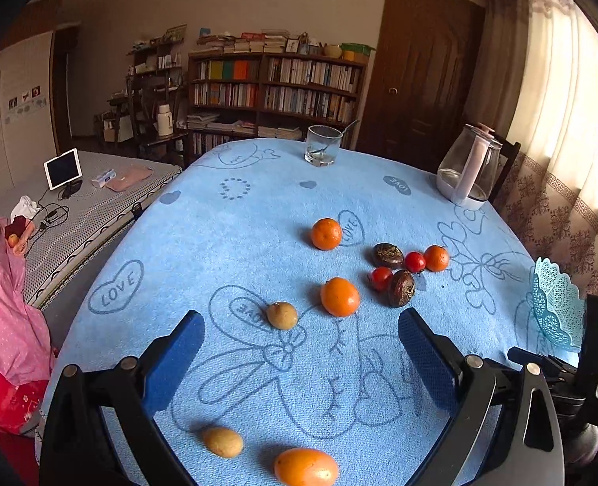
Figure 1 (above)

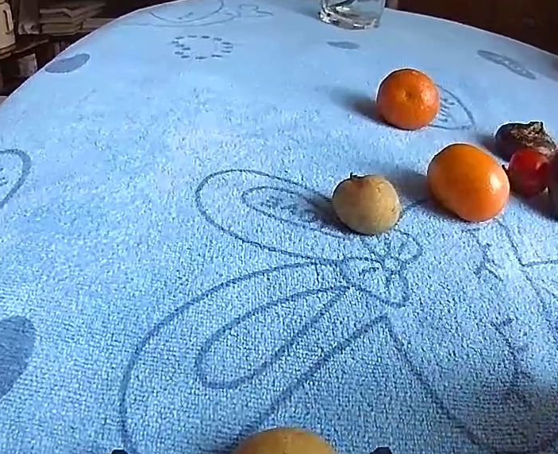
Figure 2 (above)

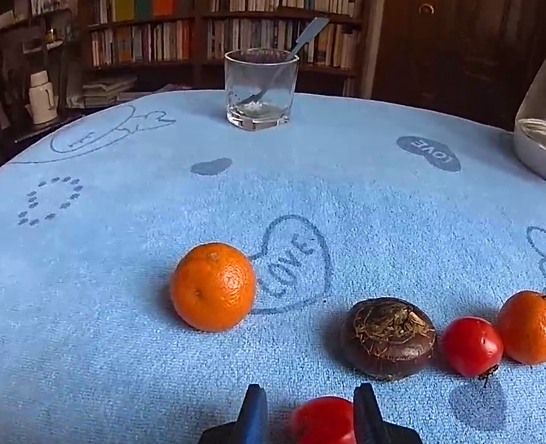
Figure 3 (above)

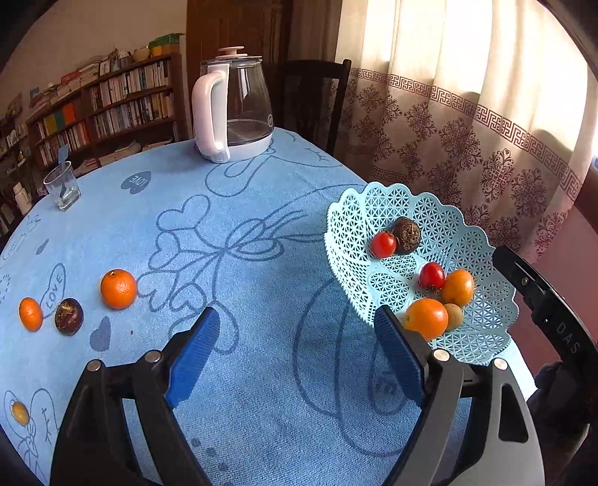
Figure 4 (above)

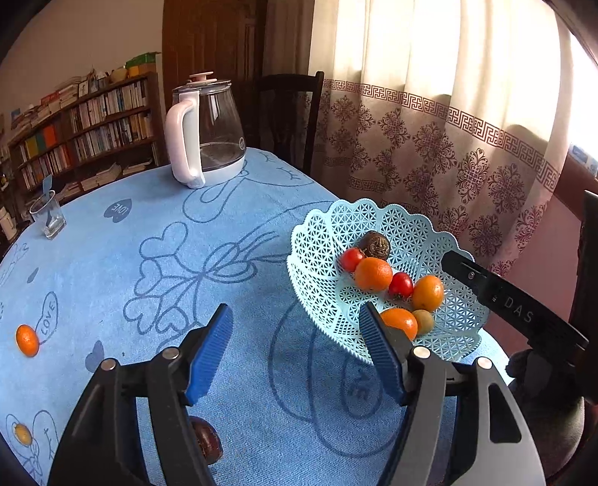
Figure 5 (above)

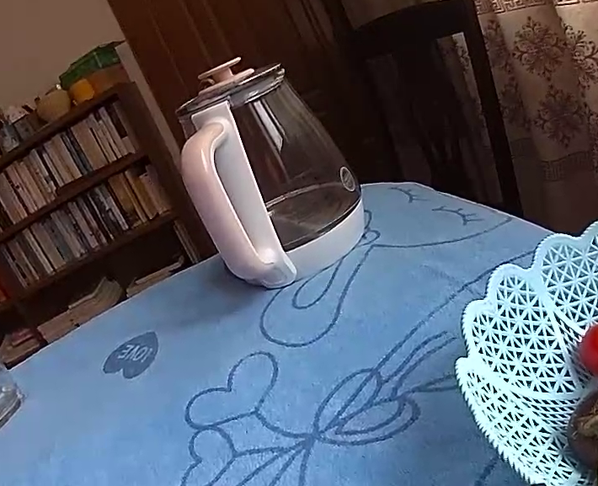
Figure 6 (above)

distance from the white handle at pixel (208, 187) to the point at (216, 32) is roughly 1.74 m
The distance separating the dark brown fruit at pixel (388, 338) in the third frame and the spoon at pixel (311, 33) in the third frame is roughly 0.29 m.
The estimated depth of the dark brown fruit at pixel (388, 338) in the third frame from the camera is 0.15 m.
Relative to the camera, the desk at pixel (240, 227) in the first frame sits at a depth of 0.31 m.
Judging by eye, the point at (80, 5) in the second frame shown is 2.11 m from the camera.
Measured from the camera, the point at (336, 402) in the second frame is 0.14 m away.
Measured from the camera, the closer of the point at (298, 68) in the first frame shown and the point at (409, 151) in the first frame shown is the point at (298, 68) in the first frame shown.
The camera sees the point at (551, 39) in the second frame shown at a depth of 1.80 m.
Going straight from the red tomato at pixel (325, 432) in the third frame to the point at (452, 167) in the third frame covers 0.30 m.
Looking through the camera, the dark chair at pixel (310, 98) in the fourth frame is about 1.04 m away.
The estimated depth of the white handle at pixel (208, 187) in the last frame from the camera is 0.39 m.
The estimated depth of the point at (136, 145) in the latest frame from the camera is 1.85 m.
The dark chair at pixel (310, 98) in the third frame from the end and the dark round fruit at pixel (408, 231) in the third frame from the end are 1.12 m apart.
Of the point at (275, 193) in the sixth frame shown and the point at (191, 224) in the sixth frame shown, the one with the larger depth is the point at (191, 224) in the sixth frame shown.
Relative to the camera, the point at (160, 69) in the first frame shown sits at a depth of 1.82 m.
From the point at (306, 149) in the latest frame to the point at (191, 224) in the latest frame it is 1.59 m.
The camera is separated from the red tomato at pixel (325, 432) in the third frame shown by 0.11 m.
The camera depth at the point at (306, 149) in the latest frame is 0.47 m.
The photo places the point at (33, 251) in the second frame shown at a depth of 0.17 m.
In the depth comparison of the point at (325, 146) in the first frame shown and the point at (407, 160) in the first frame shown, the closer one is the point at (325, 146) in the first frame shown.
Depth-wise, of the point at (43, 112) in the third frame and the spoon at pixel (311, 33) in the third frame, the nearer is the spoon at pixel (311, 33) in the third frame.
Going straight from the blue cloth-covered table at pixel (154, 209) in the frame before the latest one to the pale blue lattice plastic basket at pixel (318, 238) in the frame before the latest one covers 0.27 m.
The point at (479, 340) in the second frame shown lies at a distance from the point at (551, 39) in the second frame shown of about 2.18 m.
